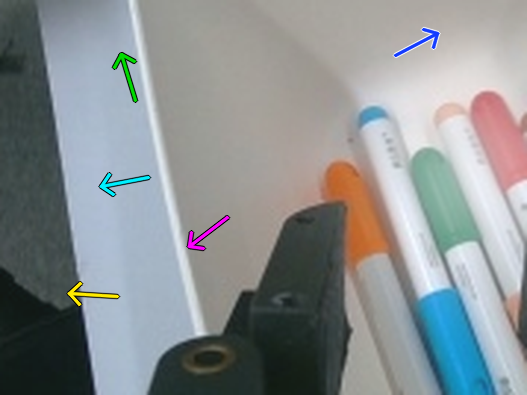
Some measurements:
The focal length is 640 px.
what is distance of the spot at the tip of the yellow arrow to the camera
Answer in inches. That's 44.8 in.
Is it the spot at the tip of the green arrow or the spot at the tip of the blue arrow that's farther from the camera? That would be the spot at the tip of the green arrow.
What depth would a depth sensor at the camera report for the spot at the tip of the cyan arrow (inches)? 13.1 in.
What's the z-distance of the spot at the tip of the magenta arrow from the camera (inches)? 5.4 in, roughly.
